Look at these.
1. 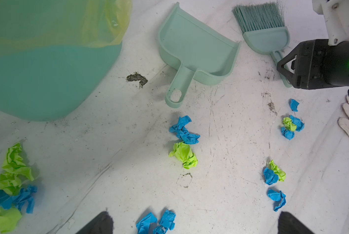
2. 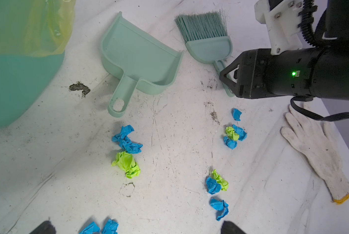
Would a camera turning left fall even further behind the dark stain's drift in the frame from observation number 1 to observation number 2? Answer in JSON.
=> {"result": "no"}
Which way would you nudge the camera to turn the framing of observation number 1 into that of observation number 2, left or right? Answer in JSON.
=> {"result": "right"}
